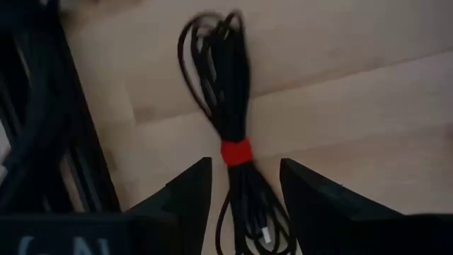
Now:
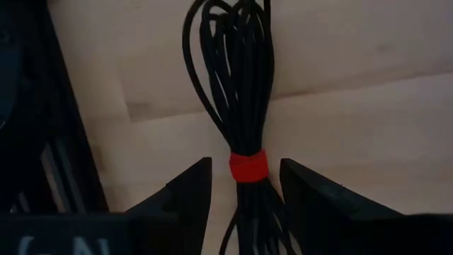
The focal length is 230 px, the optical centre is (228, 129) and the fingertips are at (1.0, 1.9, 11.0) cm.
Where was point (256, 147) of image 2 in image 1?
[241, 135]
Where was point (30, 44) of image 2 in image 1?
[52, 65]
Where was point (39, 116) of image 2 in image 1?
[61, 124]
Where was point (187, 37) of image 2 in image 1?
[181, 54]
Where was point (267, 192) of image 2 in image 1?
[252, 174]
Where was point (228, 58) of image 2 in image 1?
[214, 66]
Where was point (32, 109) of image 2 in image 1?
[55, 118]
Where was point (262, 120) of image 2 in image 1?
[245, 114]
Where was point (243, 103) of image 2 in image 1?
[228, 101]
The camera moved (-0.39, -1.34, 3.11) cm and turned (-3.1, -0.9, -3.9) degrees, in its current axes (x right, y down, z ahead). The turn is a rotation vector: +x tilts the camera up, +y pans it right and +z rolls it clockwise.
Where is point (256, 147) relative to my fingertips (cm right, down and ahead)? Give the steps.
Same point in image 1: (241, 135)
Lens distortion: small
Without the rotation = (241, 135) rotated by (3.1, 0.9, 3.9) degrees = (245, 124)
Shift in y = 124 − 147 = -23 px
Pixels from centre = 124 − 129 = -5 px
Depth = (focal length × move down − pixels from centre × move ahead) / shift = (230 × (-1.34) − (-5) × 3.11) / (-23) = (-308.2 − (-15.55)) / (-23) = -292.65 / (-23) = 12.7 cm
Right of the camera = (x − centre x) × depth / focal length = (256 − 228) × 12.7 / 230 = 1.5 cm
Down from the camera = (y − centre y) × depth / focal length = (147 − 129) × 12.7 / 230 = 1.0 cm
From the fingertips = (right, down, depth) − fingertips = (1.5, 1.0, 12.7) − (1.0, 1.9, 11.0) = (0.5, -0.9, 1.7) cm
Between the fingers? no
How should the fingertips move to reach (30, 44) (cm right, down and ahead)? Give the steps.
Same point in image 1: (52, 65)
Lens distortion: small
Without the rotation = (52, 65) rotated by (3.1, 0.9, 3.9) degrees = (60, 40)
Shift in x = 60 − 30 = 30 px
Pixels from centre = 60 − 228 = -168 px
Depth = (focal length × move right − pixels from centre × move ahead) / shift = (230 × (-0.39) − (-168) × 3.11) / 30 = (-89.7 − (-522.48)) / 30 = 432.78 / 30 = 14.4 cm
Right of the camera ≈ -12.6 cm
Down from the camera ≈ -5.4 cm
From the fingertips = (right, down, depth) − fingertips = (-12.6, -5.4, 14.4) − (1.0, 1.9, 11.0) = (-13.6, -7.3, 3.4) cm
Between the fingers? no
